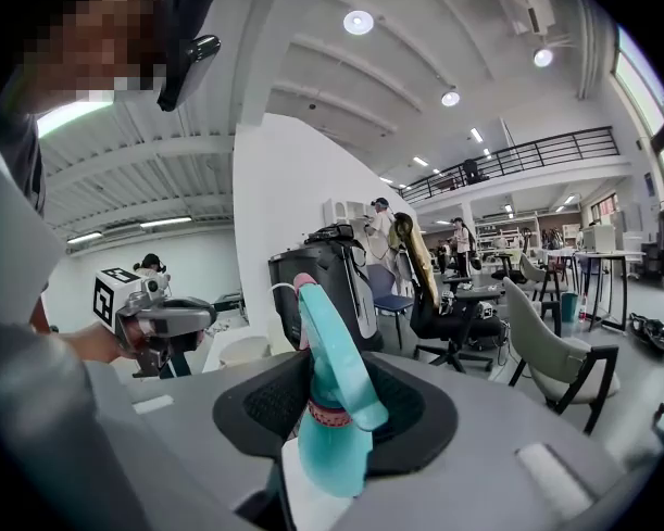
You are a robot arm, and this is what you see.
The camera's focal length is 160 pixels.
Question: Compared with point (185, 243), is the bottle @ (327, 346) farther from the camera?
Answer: nope

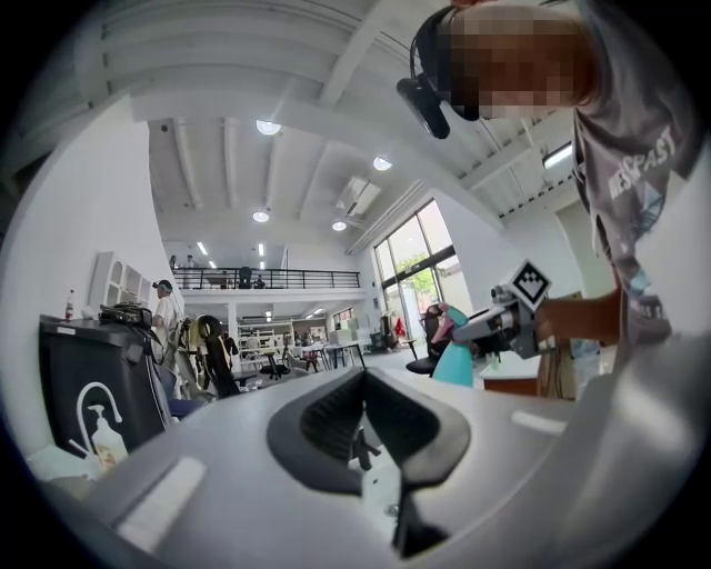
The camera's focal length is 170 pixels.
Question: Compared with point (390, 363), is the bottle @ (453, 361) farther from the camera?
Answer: nope

